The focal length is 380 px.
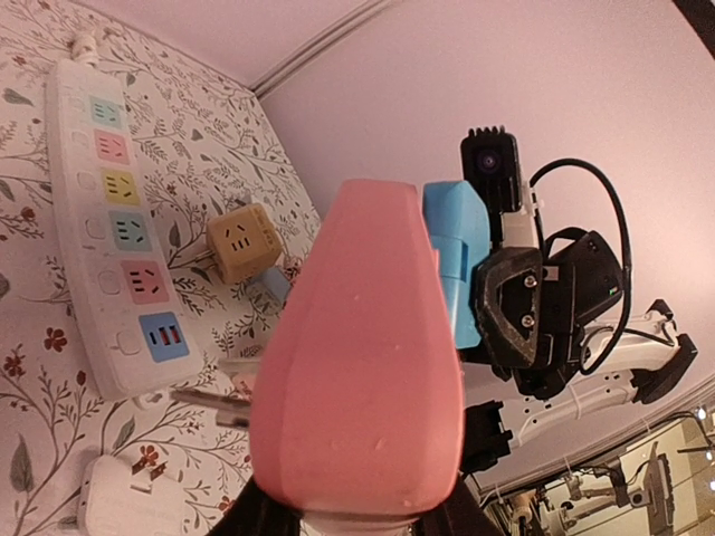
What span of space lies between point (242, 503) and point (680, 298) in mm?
810

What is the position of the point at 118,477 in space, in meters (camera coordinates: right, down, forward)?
(-0.133, 0.121, 0.163)

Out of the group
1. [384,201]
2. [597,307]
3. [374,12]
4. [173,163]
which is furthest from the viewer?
[374,12]

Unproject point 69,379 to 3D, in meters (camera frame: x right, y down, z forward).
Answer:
(-0.175, 0.071, 0.182)

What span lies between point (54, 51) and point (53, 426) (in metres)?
0.357

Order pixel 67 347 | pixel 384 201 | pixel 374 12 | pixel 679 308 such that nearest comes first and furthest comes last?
pixel 384 201 → pixel 67 347 → pixel 679 308 → pixel 374 12

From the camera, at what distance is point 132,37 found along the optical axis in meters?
0.410

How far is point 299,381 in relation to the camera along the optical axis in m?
0.061

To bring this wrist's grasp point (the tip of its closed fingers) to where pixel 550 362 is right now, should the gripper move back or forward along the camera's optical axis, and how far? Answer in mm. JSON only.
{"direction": "forward", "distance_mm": 105}

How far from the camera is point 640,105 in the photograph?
0.549 metres

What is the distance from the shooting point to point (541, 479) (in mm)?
635

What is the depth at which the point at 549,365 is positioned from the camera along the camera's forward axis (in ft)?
0.649

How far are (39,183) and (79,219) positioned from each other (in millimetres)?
61

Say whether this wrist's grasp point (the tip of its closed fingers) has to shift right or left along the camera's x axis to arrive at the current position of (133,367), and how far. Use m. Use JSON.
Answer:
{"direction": "left", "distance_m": 0.135}

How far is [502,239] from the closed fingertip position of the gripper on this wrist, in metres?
0.165

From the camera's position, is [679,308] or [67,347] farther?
[679,308]

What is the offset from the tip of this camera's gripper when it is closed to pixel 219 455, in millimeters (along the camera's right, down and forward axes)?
(-103, 95, 160)

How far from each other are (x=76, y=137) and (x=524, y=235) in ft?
1.085

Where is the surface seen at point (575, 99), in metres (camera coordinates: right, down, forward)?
(0.420, -0.308, 0.593)

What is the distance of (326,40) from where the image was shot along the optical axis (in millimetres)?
720

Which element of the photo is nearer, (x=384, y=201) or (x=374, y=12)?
(x=384, y=201)

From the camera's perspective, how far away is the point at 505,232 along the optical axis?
217 millimetres

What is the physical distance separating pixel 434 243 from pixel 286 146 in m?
0.705

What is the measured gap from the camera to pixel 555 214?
629 mm

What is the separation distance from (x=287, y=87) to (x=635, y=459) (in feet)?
3.653

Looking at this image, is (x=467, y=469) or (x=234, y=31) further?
(x=234, y=31)

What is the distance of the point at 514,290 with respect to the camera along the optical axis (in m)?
0.189
